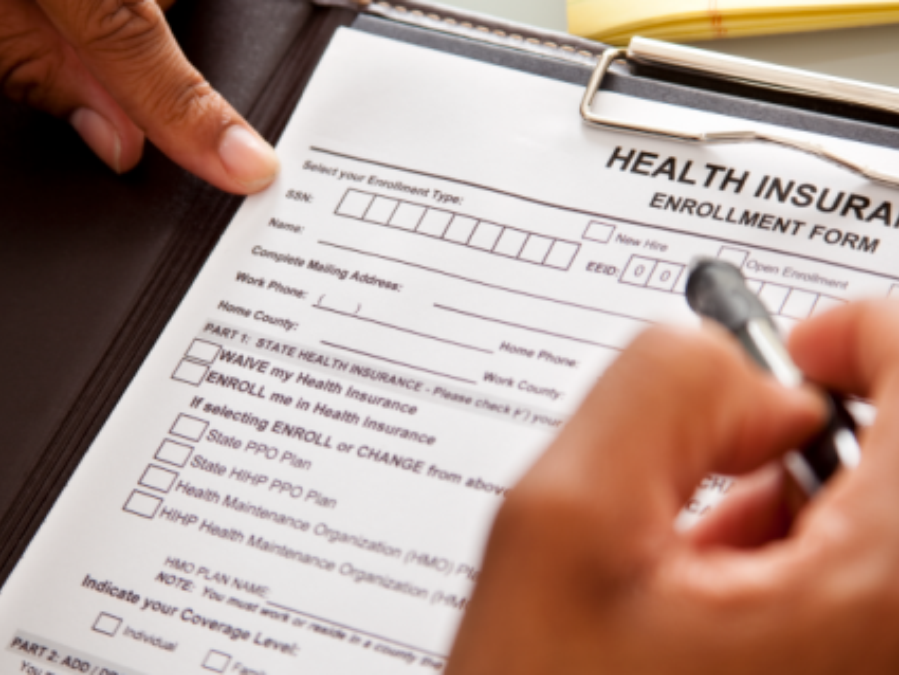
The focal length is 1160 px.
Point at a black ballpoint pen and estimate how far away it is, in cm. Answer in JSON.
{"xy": [773, 356], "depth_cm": 26.6}
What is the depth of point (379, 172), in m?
0.396
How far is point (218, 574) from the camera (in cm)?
33.4
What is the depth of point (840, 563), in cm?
21.7
